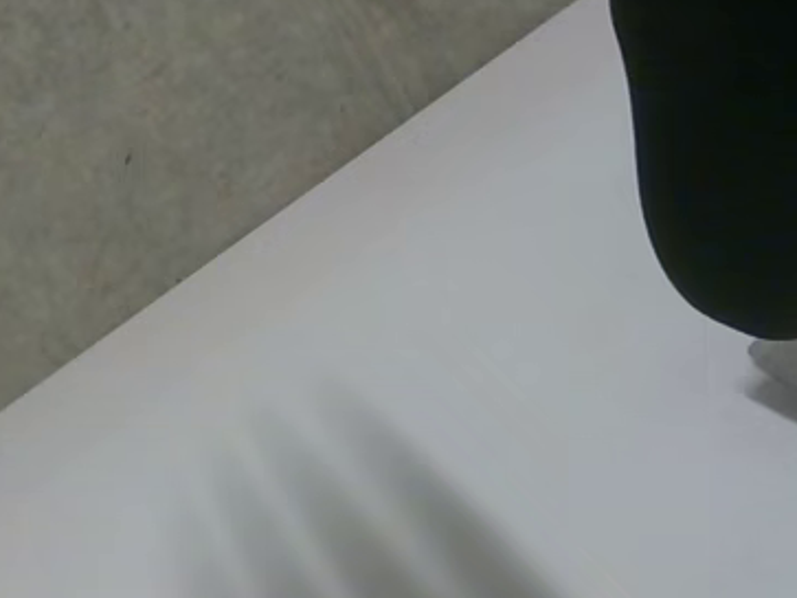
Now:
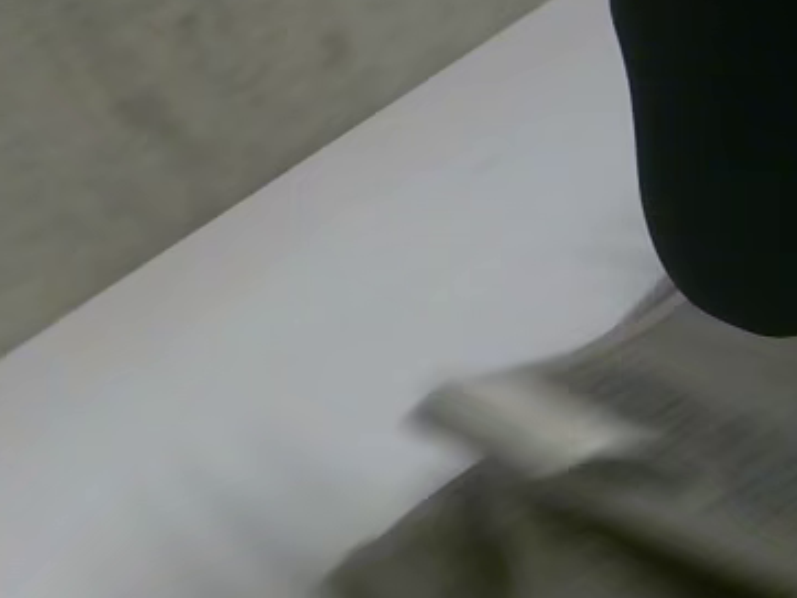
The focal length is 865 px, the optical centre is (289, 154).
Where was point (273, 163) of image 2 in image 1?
[506, 32]
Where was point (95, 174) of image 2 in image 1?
[334, 49]
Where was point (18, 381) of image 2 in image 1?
[284, 246]
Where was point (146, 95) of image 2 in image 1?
out of view
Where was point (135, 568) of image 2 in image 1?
[482, 387]
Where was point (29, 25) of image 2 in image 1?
out of view
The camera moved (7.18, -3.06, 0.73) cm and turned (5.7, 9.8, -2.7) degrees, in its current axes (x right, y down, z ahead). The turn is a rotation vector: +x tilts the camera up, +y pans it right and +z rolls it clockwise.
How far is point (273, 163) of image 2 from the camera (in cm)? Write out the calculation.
Match in image 1: (506, 32)
Lens distortion: small
Corrected for the turn = (506, 32) rotated by (-5.7, -9.8, 2.7) degrees = (356, 128)
Parallax in x = 356 - 273 = 83 px
Pixels from centre = 356 - 289 = 67 px
Depth = (focal length * move right - pixels from centre * move ahead) / parallax = (865 * 7.18 - 67 * 0.73) / 83 = (6210.7 - 48.91) / 83 = 6161.79 / 83 = 74.2 cm
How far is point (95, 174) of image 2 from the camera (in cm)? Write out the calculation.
Match in image 1: (334, 49)
Lens distortion: small
Corrected for the turn = (334, 49) rotated by (-5.7, -9.8, 2.7) degrees = (189, 134)
Parallax in x = 189 - 95 = 94 px
Pixels from centre = 189 - 289 = -100 px
Depth = (focal length * move right - pixels from centre * move ahead) / parallax = (865 * 7.18 - (-100) * 0.73) / 94 = (6210.7 - (-73)) / 94 = 6283.7 / 94 = 66.8 cm
